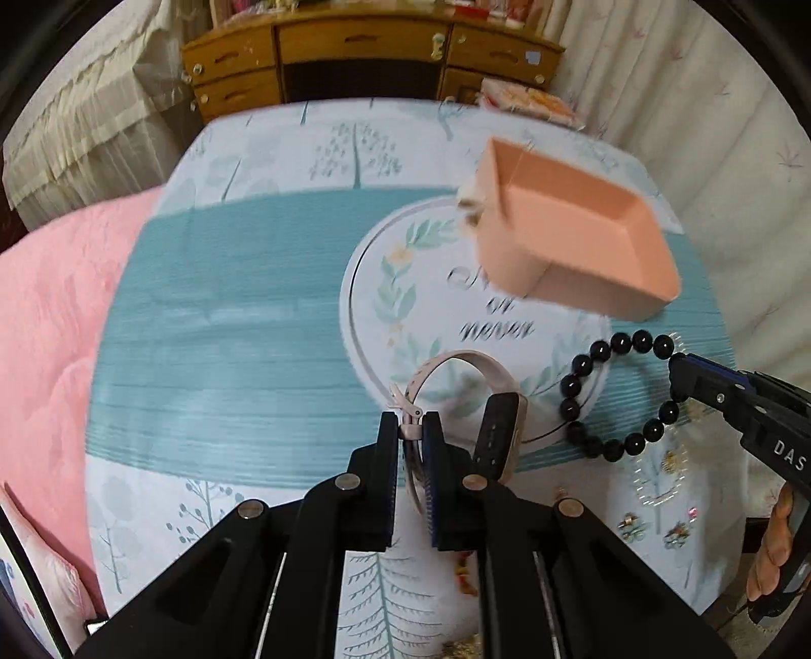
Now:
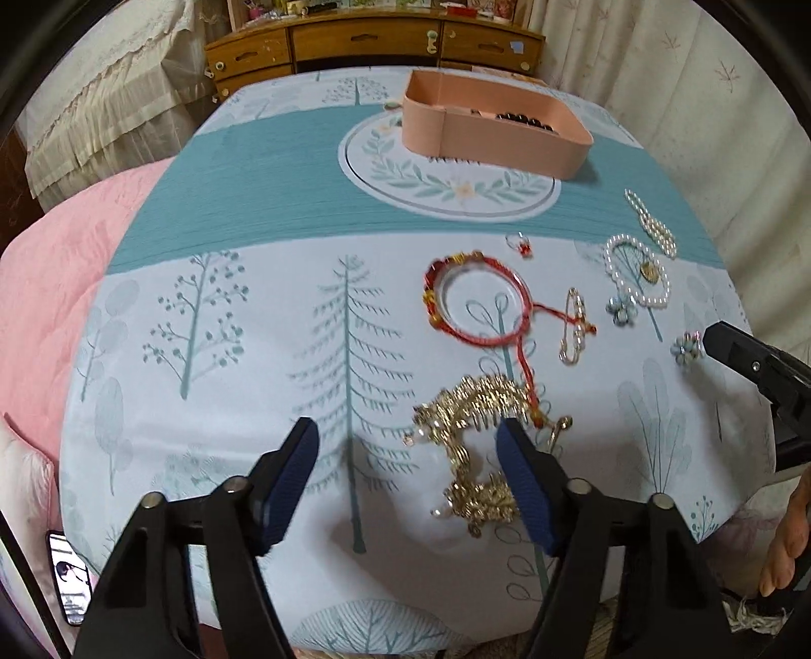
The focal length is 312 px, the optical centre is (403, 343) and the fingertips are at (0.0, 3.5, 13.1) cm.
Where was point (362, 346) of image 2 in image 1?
[398, 609]
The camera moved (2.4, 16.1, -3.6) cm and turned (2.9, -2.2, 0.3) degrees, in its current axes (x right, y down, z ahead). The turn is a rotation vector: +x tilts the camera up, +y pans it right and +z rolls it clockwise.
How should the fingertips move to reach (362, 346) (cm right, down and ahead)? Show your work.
Same point in image 1: (398, 609)
Lens distortion: too large to triangulate
Estimated depth ≈ 16.2 cm
Right of the camera = (x - centre x) × depth / focal length = (362 - 403) × 16.2 / 312 = -2.1 cm
Down from the camera = (y - centre y) × depth / focal length = (346 - 343) × 16.2 / 312 = 0.2 cm
Offset = (right, down, depth) - fingertips = (-2.1, 0.2, 16.2) - (0.0, 3.5, 13.1) = (-2.1, -3.3, 3.1) cm
Would closing now pinch that exact spot? no
